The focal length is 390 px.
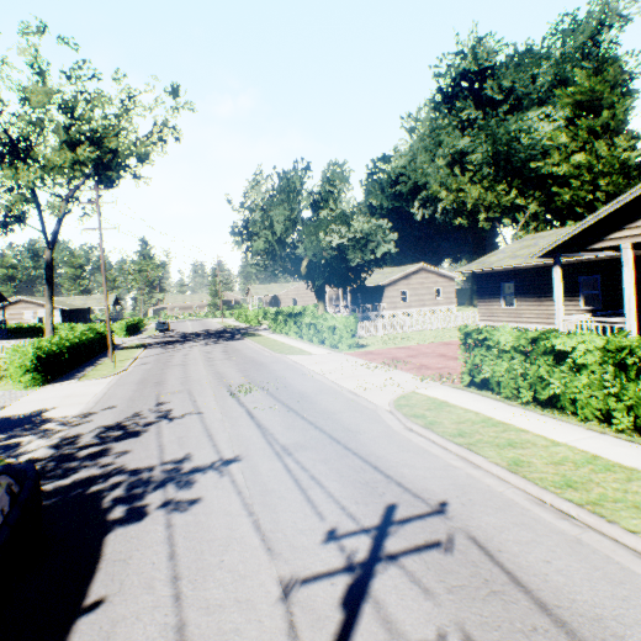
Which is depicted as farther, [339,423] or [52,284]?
[52,284]

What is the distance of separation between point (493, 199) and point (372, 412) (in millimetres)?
46318

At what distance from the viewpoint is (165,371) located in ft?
69.5

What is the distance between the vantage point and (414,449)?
29.4 ft

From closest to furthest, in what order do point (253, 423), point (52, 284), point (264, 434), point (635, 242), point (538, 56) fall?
1. point (264, 434)
2. point (253, 423)
3. point (635, 242)
4. point (52, 284)
5. point (538, 56)

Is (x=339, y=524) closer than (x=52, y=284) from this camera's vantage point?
Yes

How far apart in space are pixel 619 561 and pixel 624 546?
382 mm

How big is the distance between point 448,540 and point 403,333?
89.9ft

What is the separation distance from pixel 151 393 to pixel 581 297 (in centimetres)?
2057

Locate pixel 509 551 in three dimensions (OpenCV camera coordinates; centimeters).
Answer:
(246, 303, 542)

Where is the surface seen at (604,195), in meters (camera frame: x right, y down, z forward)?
(29.19, -12.96, 42.15)

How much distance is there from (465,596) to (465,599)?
55 millimetres

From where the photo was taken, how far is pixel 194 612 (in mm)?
4551

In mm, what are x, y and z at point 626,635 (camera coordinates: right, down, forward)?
(2978, 3074, 4129)

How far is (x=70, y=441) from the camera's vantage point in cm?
1055

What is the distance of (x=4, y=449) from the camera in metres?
10.2

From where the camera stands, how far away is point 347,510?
6.54m

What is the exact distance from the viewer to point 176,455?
363 inches

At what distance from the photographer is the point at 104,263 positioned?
25181mm

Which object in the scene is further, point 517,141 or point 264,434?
point 517,141

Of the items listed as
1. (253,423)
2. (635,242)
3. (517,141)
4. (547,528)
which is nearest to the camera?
(547,528)

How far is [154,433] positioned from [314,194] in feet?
84.2

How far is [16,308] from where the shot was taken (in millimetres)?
54337
